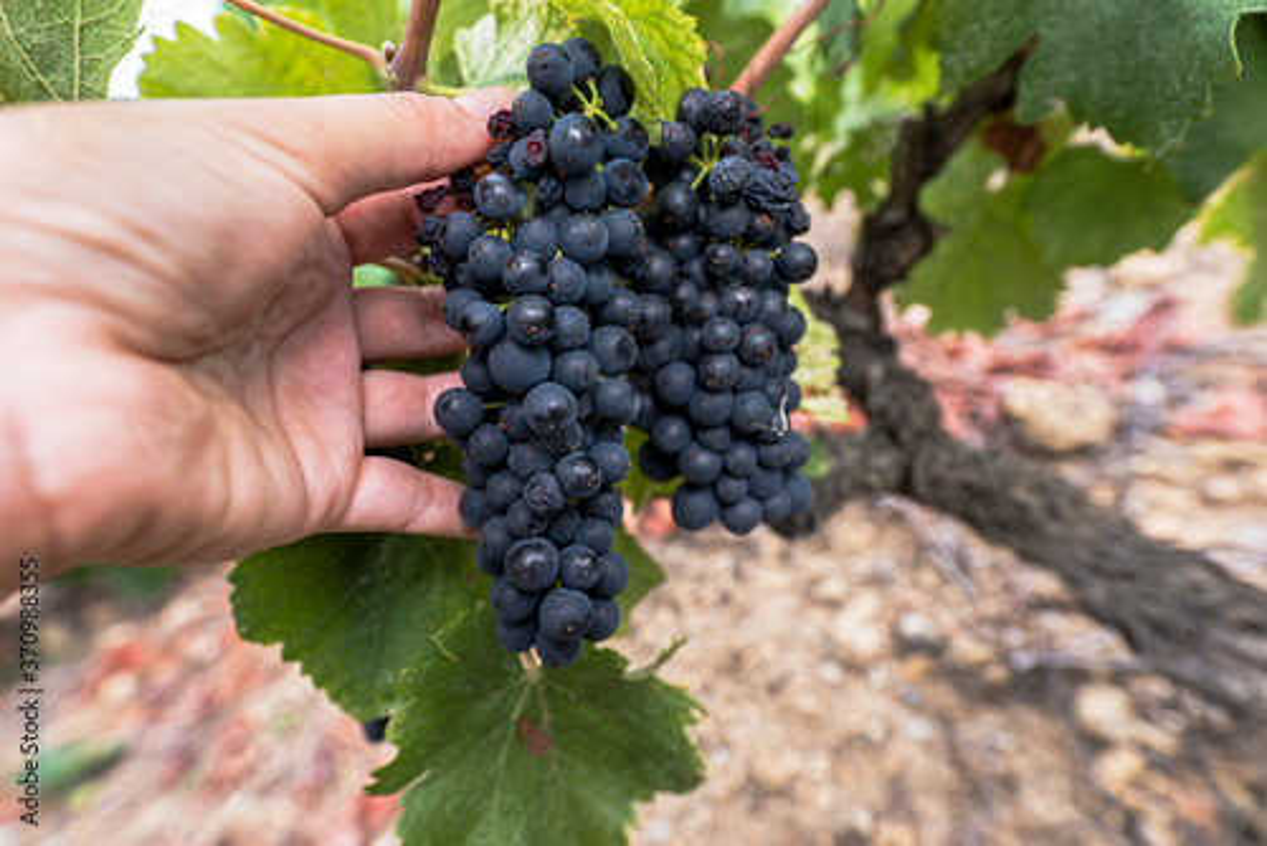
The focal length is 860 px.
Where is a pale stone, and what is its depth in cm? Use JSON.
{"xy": [1057, 414], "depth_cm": 69.4}
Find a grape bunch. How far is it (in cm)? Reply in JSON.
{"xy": [614, 333], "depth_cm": 19.0}
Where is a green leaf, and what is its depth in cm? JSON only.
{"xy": [356, 609], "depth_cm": 26.3}
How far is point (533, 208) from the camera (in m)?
0.189
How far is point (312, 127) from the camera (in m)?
0.185
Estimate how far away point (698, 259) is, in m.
0.209
